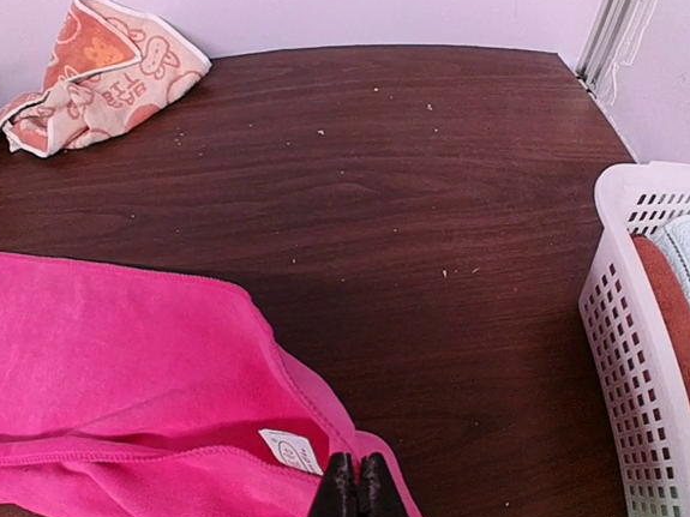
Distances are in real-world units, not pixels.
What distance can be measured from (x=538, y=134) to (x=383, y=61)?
19.0cm

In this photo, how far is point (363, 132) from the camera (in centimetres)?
35.8

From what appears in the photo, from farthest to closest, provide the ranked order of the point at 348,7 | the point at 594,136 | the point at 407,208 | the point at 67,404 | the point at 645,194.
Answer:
the point at 348,7, the point at 594,136, the point at 407,208, the point at 67,404, the point at 645,194

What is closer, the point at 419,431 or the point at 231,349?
the point at 419,431

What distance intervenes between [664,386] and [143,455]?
27.2cm

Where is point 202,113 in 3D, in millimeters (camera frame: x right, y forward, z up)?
(-146, 379, 147)

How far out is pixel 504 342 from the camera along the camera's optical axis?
0.25m

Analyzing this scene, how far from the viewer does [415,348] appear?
0.25 meters

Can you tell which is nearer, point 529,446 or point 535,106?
point 529,446

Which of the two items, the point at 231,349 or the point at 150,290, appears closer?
the point at 231,349

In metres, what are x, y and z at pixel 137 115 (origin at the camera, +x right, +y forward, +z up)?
(-0.216, 0.368, 0.147)

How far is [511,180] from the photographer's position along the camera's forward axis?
328mm

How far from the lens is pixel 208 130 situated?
364 mm

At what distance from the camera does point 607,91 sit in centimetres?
44.9

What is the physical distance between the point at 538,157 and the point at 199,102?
1.129ft

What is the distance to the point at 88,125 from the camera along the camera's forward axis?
0.34 metres

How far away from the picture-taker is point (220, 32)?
1.346ft

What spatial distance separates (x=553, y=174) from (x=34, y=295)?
1.526 ft

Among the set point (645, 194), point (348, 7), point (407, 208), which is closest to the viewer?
point (645, 194)

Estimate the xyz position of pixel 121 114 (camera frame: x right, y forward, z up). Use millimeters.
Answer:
(-233, 362, 149)

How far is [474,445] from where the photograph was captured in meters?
0.22

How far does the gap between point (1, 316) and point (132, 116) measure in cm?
23.5

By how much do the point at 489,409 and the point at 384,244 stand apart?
0.14m
